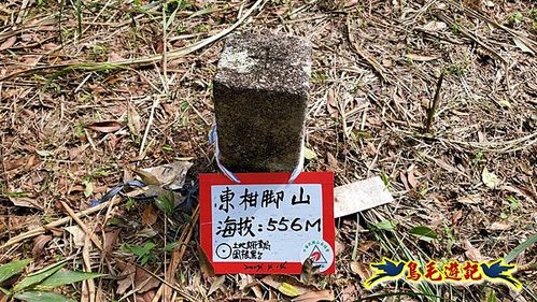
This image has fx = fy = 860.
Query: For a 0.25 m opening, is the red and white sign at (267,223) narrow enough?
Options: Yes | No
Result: Yes
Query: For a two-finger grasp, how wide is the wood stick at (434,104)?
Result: 0.01 m
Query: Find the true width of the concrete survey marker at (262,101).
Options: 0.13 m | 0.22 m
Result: 0.13 m
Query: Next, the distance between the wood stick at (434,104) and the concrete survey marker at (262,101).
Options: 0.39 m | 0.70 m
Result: 0.39 m
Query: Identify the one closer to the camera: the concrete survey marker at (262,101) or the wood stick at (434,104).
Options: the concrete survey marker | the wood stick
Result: the concrete survey marker
